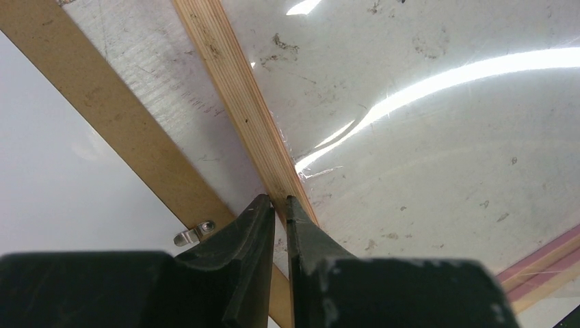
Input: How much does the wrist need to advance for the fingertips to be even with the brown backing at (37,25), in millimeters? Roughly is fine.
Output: 40 millimetres from the fingertips.
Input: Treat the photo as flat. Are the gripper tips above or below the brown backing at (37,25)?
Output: The gripper tips appear below the brown backing at (37,25) in the photo.
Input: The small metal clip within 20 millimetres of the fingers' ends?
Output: Nope.
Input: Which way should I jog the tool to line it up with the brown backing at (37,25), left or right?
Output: I'd say left.
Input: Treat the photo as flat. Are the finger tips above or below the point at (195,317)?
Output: In the photo, the finger tips are above the point at (195,317).
